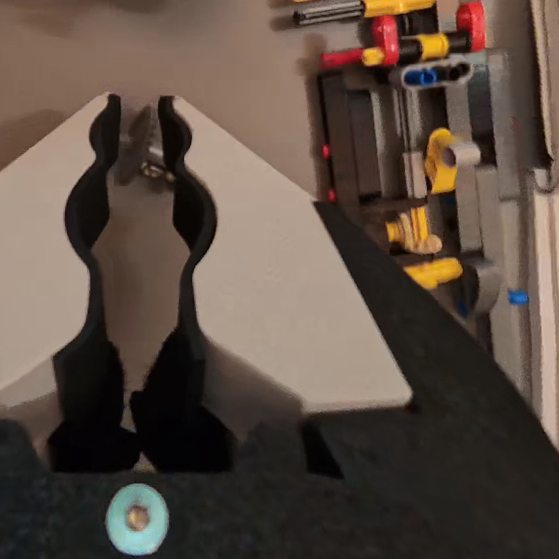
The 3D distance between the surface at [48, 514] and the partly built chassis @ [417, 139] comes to 17.7 centimetres.
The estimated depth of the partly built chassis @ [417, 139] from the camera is 19.8 centimetres.
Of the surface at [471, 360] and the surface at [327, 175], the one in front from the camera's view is the surface at [471, 360].
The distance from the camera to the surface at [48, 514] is 5.2 centimetres.
